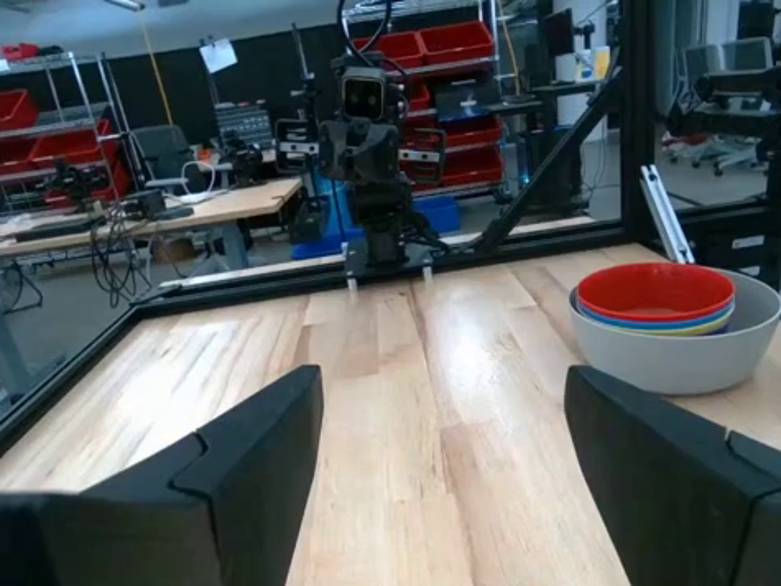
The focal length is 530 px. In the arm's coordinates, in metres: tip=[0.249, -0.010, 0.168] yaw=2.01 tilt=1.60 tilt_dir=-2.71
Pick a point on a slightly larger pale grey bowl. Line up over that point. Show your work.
Slightly larger pale grey bowl: pixel (670, 364)
Going straight down, the gripper lands: below the image
Error right in the image ≈ 0.172 m
Error up in the image ≈ 0.261 m
Image right, in the arm's axes = (cos(yaw), sin(yaw)) = (cos(2.01), sin(2.01)) = (-0.425, 0.905)
Image up, in the arm's axes = (-sin(yaw), cos(yaw)) = (-0.905, -0.425)
Move = error right · image right + error up · image up = 0.172 · (-0.425, 0.905) + 0.261 · (-0.905, -0.425) = (-0.309, 0.045) m
Goal = tip + move = (0.249, -0.010) + (-0.309, 0.045) = (-0.060, 0.035) m
Distance to move = √((-0.309)² + 0.045²) = 0.312 m
Lined up before moving (within 0.02 m)? 0.312 ≥ 0.02, so no
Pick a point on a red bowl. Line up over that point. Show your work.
Red bowl: pixel (645, 293)
Going straight down, the gripper lands: below the image
Error right in the image ≈ 0.199 m
Error up in the image ≈ 0.365 m
Image right, in the arm's axes = (cos(yaw), sin(yaw)) = (cos(2.01), sin(2.01)) = (-0.425, 0.905)
Image up, in the arm's axes = (-sin(yaw), cos(yaw)) = (-0.905, -0.425)
Move = error right · image right + error up · image up = 0.199 · (-0.425, 0.905) + 0.365 · (-0.905, -0.425) = (-0.415, 0.025) m
Goal = tip + move = (0.249, -0.010) + (-0.415, 0.025) = (-0.166, 0.015) m
Distance to move = √((-0.415)² + 0.025²) = 0.416 m
Lined up before moving (within 0.02 m)? 0.416 ≥ 0.02, so no
